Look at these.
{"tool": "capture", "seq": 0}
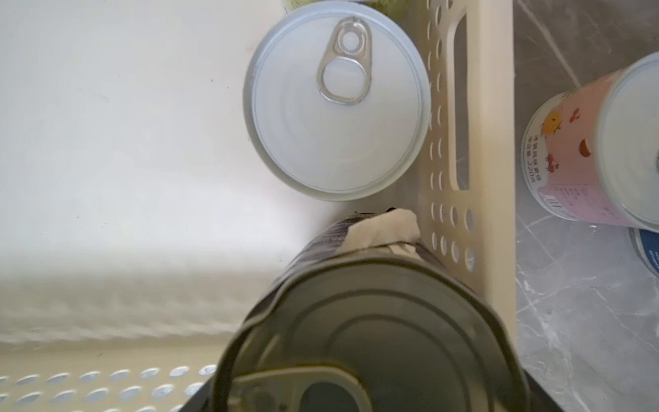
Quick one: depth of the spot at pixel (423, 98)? Around 13.5 centimetres.
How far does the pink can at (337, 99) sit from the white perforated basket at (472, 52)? Around 5.7 centimetres.
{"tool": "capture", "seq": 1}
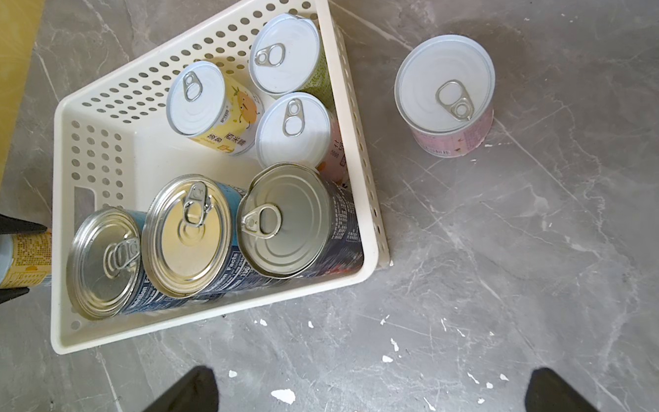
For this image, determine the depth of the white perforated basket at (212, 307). Around 28.3 centimetres.
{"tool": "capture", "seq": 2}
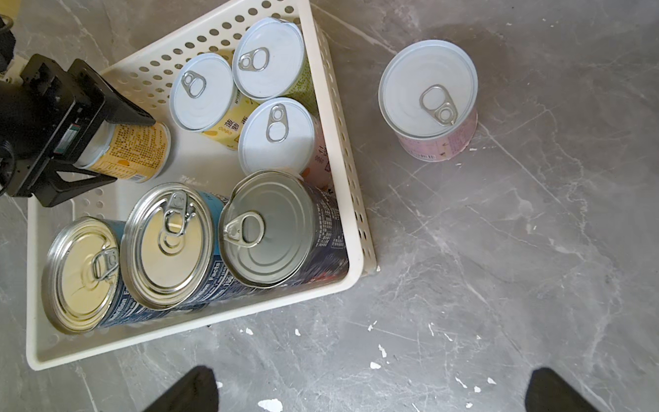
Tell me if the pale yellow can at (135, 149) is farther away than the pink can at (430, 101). Yes.
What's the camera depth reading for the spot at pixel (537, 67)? Around 27.0 centimetres.
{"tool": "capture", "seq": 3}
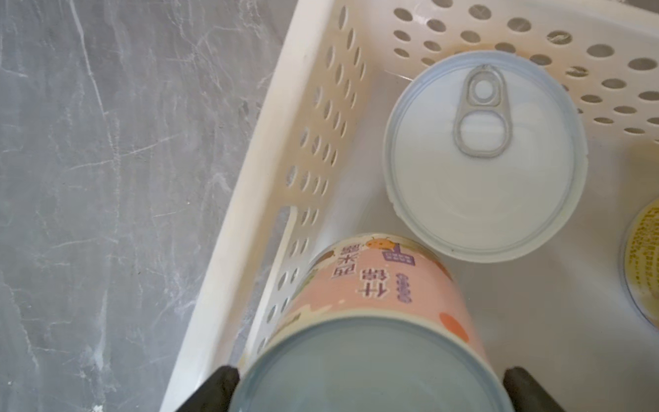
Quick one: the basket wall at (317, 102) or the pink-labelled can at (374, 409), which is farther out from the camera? The basket wall.
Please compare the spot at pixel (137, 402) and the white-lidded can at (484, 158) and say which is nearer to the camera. The white-lidded can at (484, 158).
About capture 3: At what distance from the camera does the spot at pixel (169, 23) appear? Around 21.8 centimetres.
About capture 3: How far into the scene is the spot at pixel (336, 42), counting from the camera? Around 13.4 centimetres.
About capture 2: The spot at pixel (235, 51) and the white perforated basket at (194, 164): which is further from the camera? The white perforated basket at (194, 164).
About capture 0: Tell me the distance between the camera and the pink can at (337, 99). Around 13.6 centimetres.
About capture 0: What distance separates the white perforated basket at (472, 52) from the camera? Around 12.7 centimetres.
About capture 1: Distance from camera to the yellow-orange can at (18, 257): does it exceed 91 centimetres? No.
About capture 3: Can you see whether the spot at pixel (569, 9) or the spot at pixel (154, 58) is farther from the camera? The spot at pixel (154, 58).
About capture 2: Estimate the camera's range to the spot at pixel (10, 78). Around 32.6 centimetres.
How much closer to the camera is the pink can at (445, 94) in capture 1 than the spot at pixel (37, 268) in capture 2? 12.1 centimetres.
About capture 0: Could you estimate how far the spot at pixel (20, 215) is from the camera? Around 20.5 centimetres.
